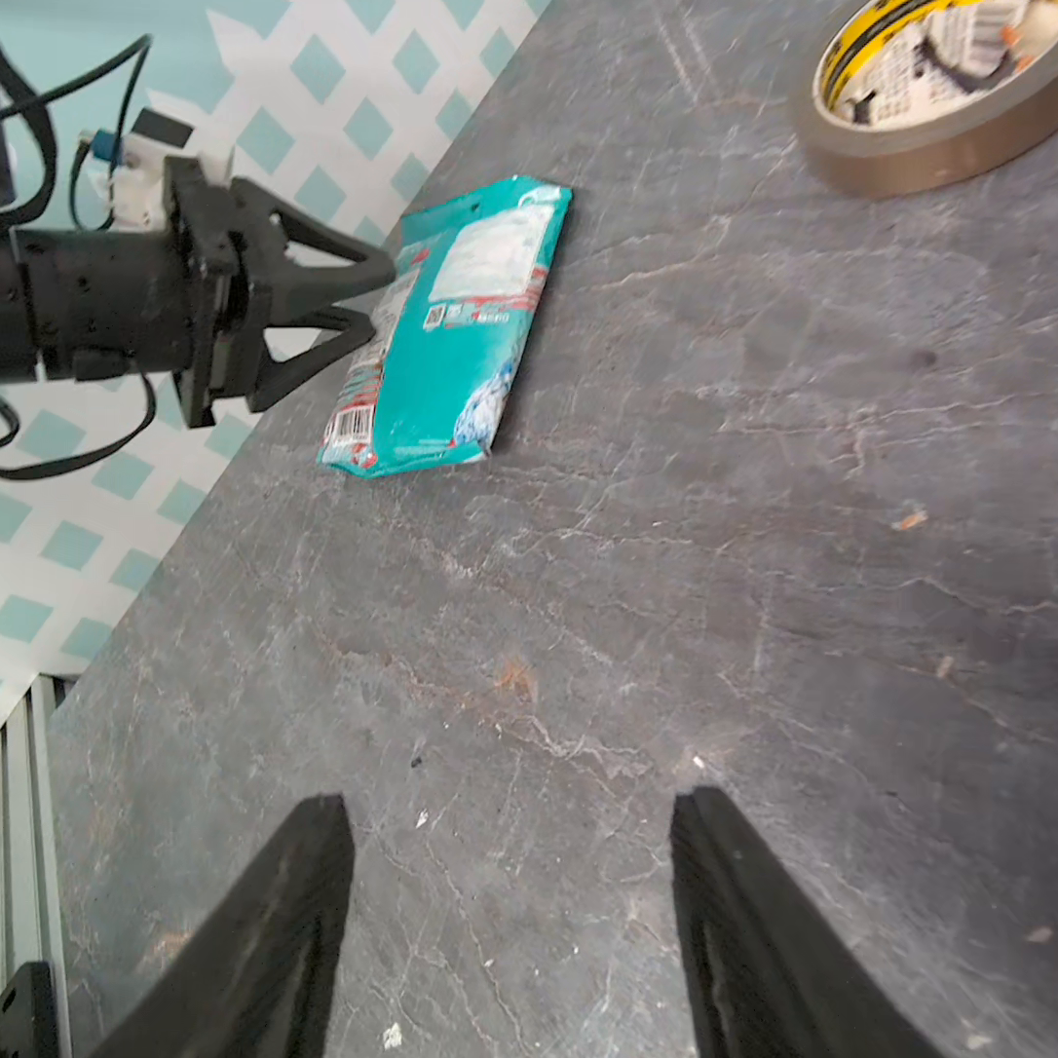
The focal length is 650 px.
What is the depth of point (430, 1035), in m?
0.206
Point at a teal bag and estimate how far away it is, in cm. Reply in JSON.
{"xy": [430, 381], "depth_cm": 32.2}
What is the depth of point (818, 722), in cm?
18.1
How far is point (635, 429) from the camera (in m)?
0.264
